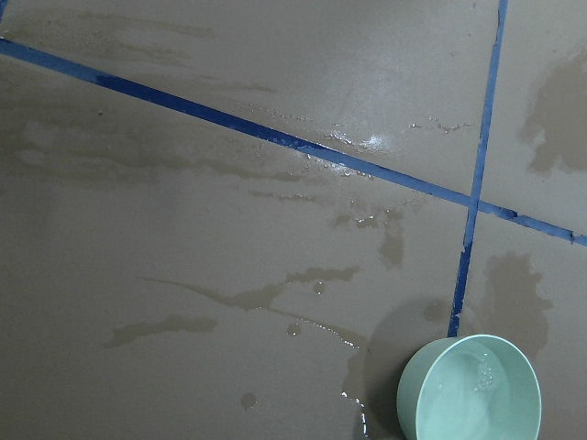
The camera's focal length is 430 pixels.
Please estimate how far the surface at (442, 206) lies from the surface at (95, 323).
about 29.1 cm

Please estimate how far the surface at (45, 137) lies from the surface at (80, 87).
about 4.1 cm

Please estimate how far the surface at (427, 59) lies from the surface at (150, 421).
about 36.8 cm

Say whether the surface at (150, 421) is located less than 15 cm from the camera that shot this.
no

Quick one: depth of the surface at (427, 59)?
about 38.3 cm

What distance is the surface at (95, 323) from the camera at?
about 28.1 cm

